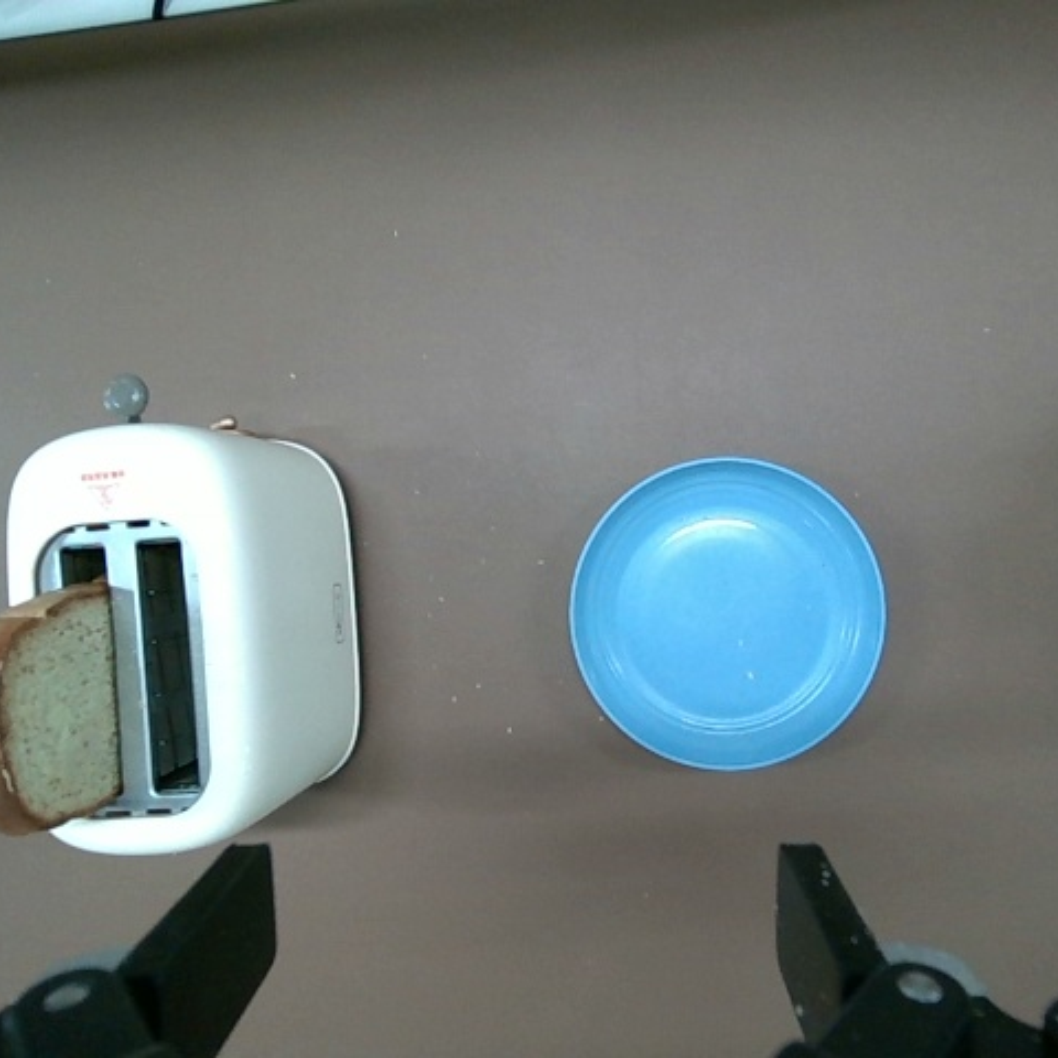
Before the grasp: does the blue plate fit within a 10cm grip aperture? Yes or no?
Answer: No.
Need to know the nearer one: the slice at <34, 704> or the blue plate.
Answer: The slice.
